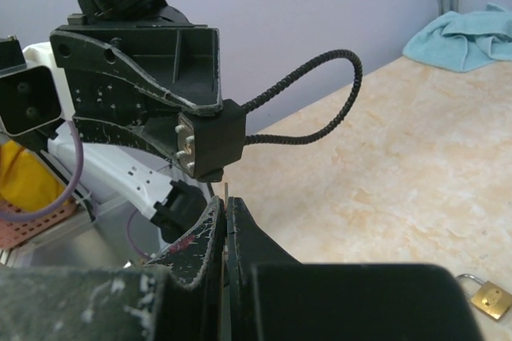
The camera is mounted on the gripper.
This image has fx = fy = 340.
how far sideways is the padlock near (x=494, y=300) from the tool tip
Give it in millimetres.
right: 301

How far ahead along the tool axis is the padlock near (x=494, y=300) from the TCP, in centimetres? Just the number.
4.4

